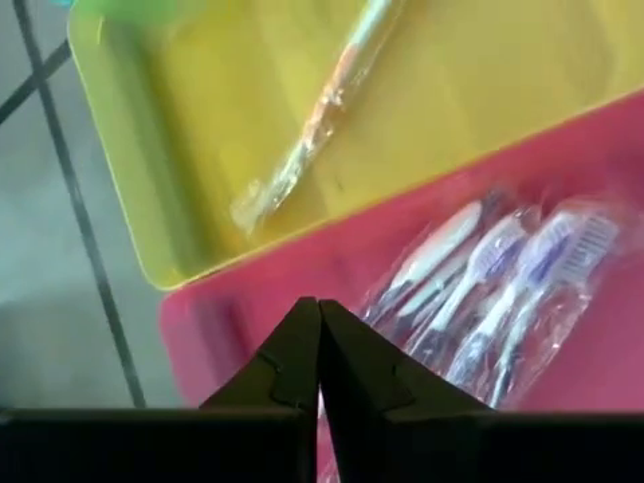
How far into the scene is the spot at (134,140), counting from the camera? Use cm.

27.0

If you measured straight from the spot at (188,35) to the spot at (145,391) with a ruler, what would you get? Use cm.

161.3

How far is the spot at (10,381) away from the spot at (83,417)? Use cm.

265.9

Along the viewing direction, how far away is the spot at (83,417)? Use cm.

3.3

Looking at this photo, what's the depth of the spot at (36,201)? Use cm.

179.5

